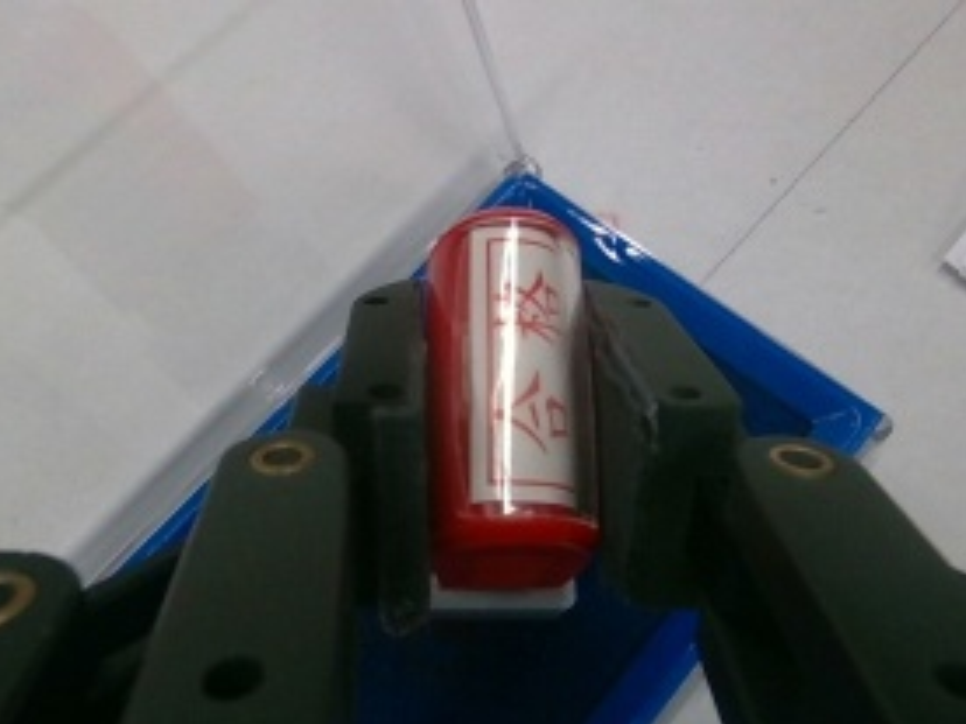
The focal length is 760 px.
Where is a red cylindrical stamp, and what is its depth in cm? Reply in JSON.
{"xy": [512, 452], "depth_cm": 9.5}
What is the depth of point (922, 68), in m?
0.174
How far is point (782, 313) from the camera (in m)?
0.156
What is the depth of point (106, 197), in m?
0.177
